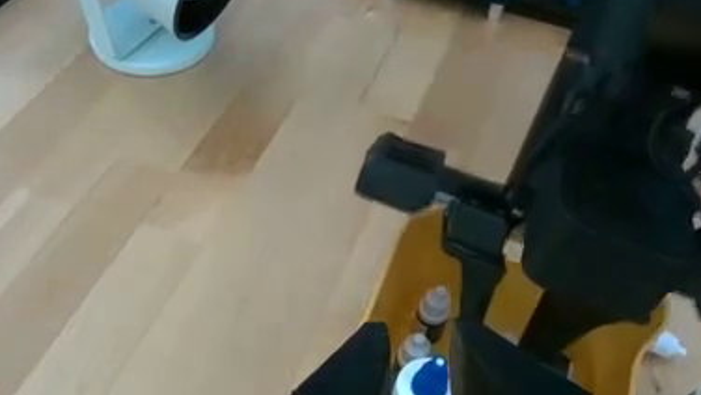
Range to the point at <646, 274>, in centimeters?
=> Roughly 20.3 centimeters
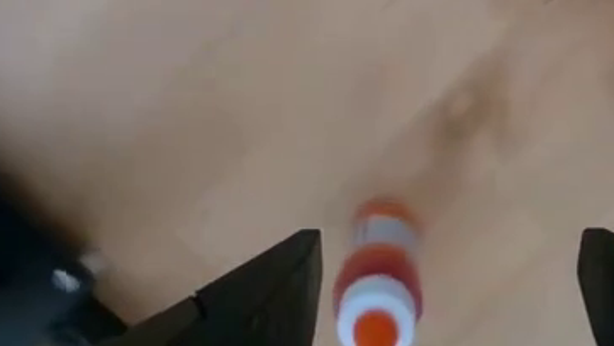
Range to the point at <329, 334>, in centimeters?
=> Roughly 30.2 centimeters
